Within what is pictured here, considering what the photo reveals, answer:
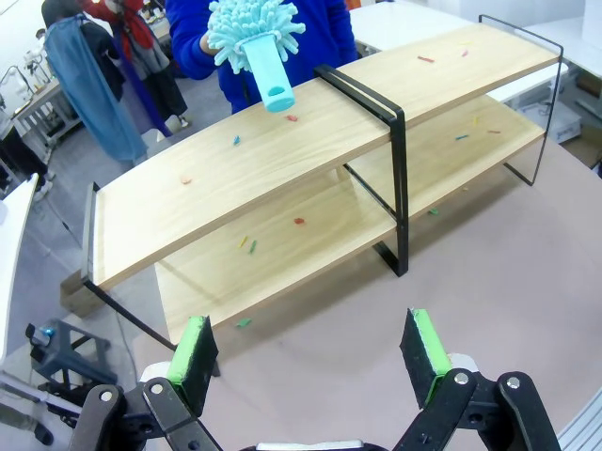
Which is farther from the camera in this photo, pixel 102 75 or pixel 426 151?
pixel 102 75

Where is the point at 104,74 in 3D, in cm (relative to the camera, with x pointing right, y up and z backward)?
(-147.1, 116.6, -205.3)

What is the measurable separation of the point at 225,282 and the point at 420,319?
44.5cm

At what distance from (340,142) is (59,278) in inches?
101.72

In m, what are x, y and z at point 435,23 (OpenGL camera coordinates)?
(0.629, 0.987, -1.330)

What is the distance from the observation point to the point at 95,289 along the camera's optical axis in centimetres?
34.0

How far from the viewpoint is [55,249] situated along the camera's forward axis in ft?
7.670

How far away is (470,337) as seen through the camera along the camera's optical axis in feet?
1.742

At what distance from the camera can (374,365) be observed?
54.7cm

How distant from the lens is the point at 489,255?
0.613 meters

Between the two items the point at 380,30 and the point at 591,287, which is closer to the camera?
the point at 591,287

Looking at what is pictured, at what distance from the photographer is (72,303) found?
1751mm

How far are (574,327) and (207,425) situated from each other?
707 millimetres

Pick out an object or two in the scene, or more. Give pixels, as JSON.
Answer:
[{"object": "teal fluffy duster", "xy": [259, 42]}]

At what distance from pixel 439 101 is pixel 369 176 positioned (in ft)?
0.732

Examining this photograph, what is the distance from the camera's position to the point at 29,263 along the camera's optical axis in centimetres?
233.9

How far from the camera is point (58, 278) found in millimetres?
2107
